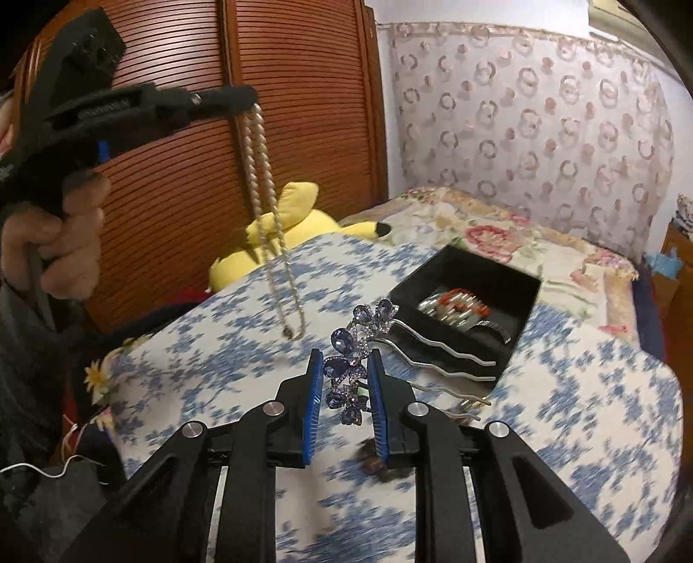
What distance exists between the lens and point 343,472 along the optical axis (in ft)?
0.567

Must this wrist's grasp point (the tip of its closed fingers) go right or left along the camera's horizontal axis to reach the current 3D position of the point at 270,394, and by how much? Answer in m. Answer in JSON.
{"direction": "left", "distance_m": 0.073}

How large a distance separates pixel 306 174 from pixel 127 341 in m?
0.906

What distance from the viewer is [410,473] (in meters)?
0.166

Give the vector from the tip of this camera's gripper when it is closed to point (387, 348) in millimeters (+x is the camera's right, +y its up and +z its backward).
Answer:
(42, -22, -140)

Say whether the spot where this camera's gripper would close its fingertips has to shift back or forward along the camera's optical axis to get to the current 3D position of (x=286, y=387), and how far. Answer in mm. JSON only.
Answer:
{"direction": "back", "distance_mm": 35}

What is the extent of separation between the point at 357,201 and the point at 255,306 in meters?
1.075

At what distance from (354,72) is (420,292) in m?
1.214

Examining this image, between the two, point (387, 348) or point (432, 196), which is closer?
point (387, 348)

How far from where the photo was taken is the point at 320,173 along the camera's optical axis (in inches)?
41.54

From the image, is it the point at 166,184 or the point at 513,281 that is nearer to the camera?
the point at 513,281

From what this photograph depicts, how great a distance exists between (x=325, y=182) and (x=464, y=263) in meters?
0.938

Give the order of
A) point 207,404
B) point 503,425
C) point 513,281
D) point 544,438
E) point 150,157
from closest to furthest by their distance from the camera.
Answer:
point 503,425 < point 544,438 < point 207,404 < point 513,281 < point 150,157

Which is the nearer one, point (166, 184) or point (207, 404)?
point (207, 404)

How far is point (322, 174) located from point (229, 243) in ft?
2.012

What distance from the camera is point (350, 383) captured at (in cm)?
12.1

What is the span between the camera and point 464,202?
4.135 feet

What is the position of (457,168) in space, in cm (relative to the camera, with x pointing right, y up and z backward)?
(89.8, 99.0, -183.6)

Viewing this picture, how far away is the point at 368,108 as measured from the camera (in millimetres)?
1090

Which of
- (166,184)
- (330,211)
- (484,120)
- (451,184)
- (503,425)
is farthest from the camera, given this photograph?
(451,184)

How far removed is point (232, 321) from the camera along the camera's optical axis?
13.06 inches

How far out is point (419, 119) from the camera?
1.790 metres

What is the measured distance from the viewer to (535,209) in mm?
1560

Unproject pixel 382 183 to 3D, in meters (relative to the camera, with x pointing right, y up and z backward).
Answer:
(0.224, 0.649, -1.493)

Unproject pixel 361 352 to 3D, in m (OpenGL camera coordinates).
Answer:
(0.008, -0.028, -0.125)

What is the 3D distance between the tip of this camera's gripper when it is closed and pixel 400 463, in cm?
6.7

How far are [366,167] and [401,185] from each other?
3.797ft
